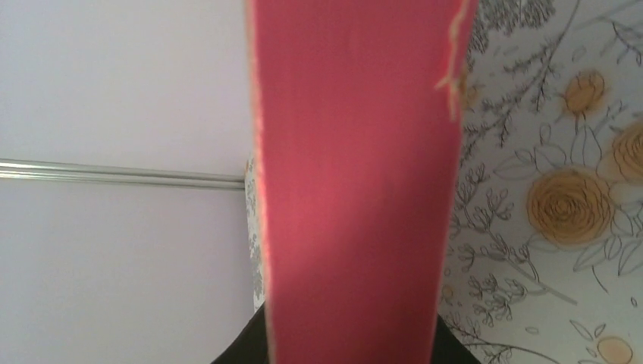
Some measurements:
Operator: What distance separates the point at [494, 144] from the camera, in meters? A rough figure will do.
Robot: Its depth is about 0.19 m.
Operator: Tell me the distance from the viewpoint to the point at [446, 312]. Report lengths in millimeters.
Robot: 221 mm or so.
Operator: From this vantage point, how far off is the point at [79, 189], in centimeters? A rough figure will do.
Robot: It's about 69 cm away.
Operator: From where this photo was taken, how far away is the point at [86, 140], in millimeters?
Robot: It's 641 mm away.
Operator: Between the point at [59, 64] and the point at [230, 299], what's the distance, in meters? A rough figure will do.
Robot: ~0.52 m
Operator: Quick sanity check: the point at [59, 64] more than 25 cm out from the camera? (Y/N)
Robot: Y
